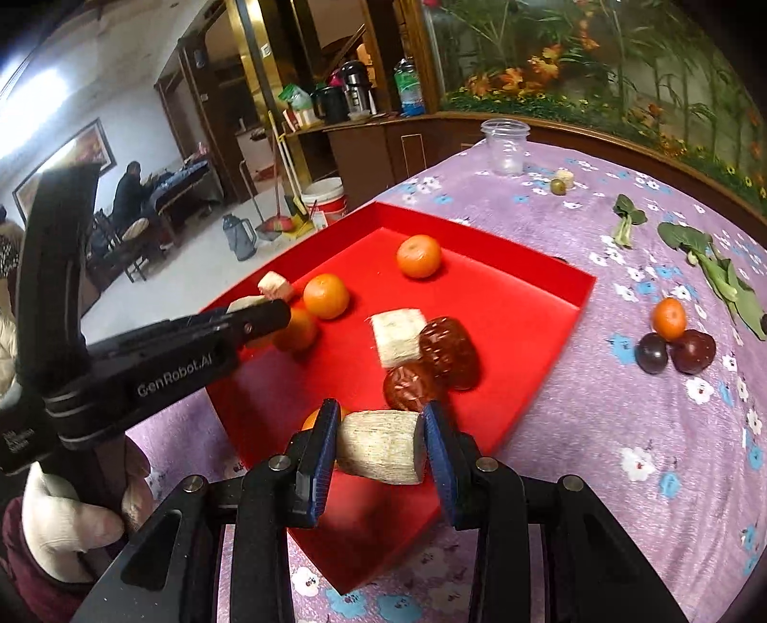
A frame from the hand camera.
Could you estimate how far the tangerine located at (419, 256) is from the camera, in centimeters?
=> The tangerine located at (419, 256) sits about 22.6 cm away.
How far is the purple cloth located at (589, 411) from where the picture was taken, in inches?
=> Roughly 5.4 in.
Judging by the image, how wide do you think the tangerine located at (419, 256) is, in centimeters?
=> 3.6 cm wide.
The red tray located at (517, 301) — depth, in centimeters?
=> About 20.7 cm from the camera.
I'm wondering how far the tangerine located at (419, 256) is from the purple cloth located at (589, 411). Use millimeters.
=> They're about 168 mm apart.
